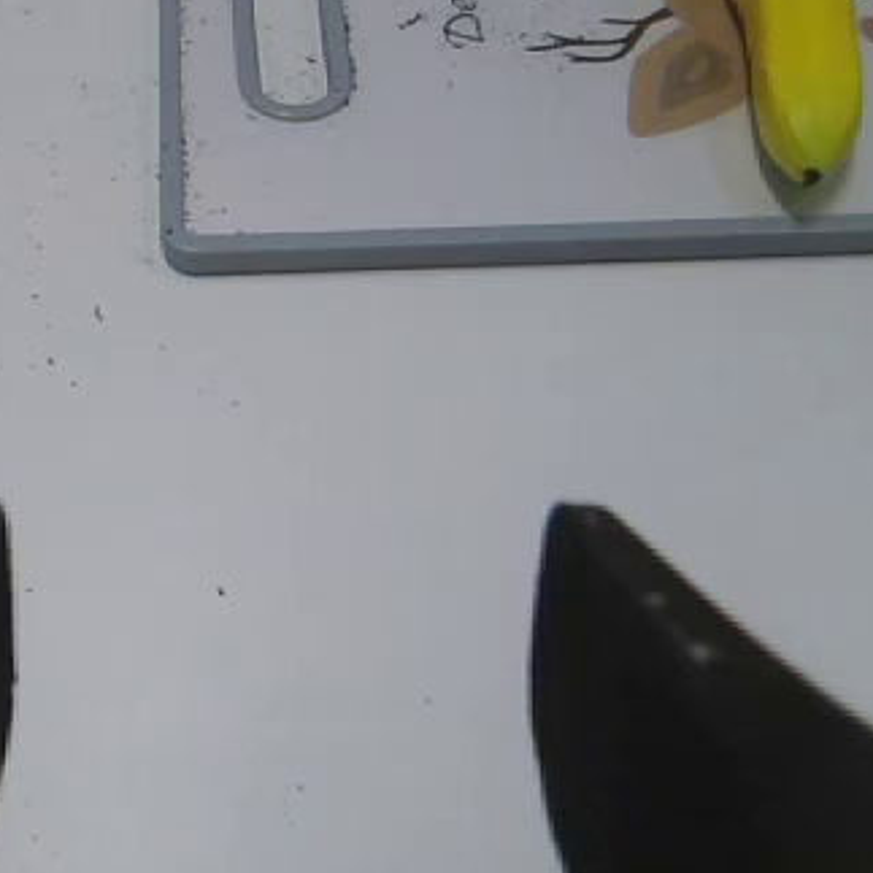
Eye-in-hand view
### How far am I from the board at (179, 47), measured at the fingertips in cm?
about 37.5cm

